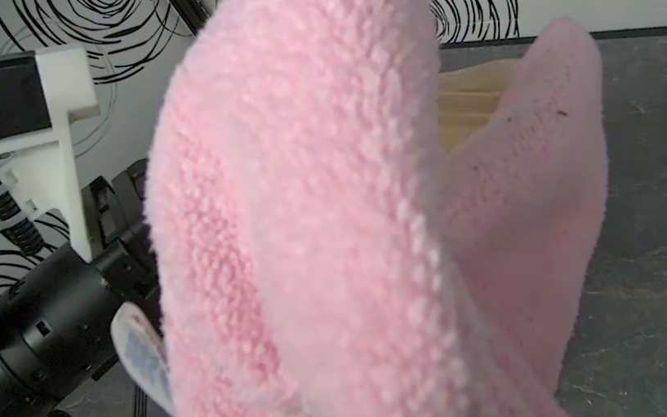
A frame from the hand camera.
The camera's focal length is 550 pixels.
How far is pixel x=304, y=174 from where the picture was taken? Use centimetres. 7.2 cm
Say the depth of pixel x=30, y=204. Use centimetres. 26.4 cm
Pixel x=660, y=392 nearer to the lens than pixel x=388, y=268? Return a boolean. False
